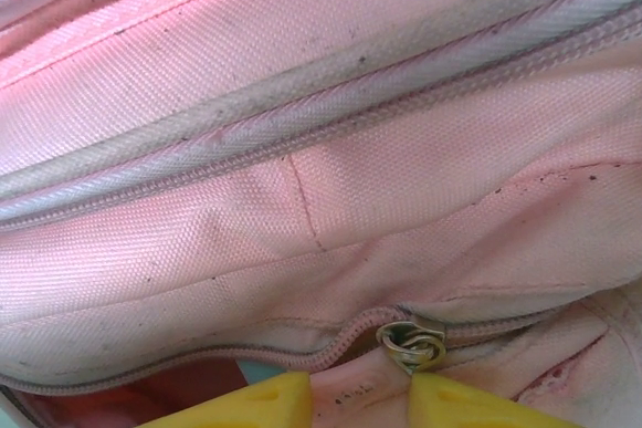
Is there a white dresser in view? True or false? false
